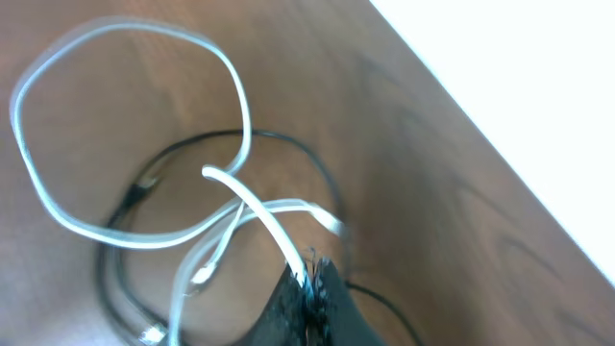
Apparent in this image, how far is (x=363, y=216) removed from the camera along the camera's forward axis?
343 millimetres

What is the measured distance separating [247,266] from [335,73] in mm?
264

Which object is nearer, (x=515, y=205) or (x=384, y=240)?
(x=384, y=240)

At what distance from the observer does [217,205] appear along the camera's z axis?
30.3cm

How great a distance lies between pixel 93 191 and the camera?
27.6 centimetres

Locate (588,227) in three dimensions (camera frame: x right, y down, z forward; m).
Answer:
(0.375, 0.073, 0.408)

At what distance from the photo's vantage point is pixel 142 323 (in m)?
0.251

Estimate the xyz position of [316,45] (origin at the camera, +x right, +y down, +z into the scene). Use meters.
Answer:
(0.016, -0.168, 0.416)

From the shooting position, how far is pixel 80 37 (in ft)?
1.065

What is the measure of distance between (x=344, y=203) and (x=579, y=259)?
1.128 feet

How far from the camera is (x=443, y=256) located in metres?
0.355

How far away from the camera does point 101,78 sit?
0.315 metres

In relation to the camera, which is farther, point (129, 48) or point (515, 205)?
point (515, 205)

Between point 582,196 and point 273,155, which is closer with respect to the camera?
point 273,155

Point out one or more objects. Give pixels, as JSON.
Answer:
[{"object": "white cable", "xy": [257, 210]}]

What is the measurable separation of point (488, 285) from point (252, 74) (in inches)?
14.58

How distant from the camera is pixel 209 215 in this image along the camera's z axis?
297mm
